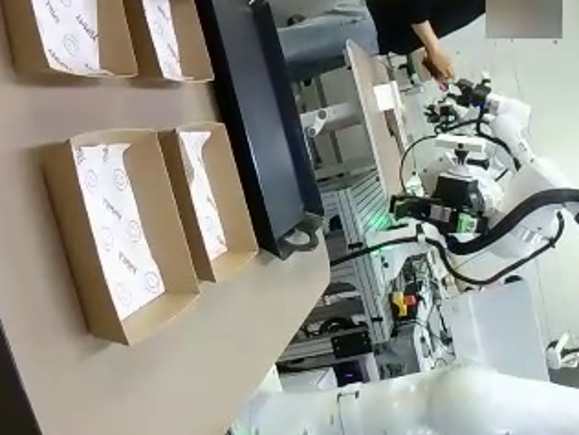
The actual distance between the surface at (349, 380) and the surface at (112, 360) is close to 95.2 inches.
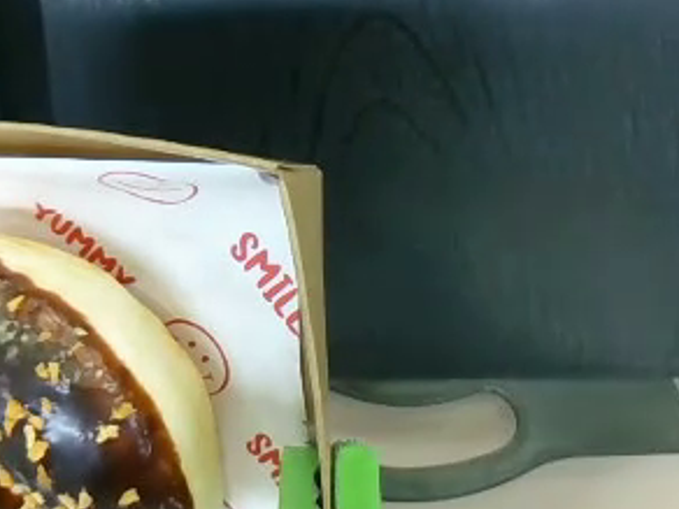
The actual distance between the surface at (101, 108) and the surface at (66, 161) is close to 6.0 inches.
